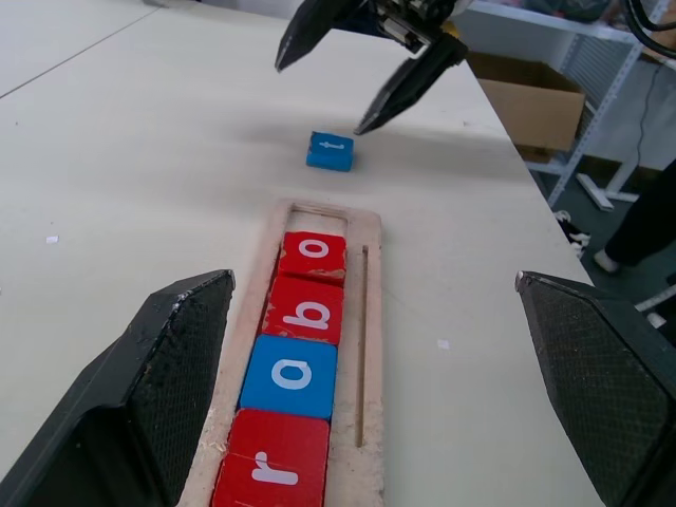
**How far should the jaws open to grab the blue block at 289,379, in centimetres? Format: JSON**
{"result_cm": 3}

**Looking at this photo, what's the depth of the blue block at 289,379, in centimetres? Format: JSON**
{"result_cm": 15}

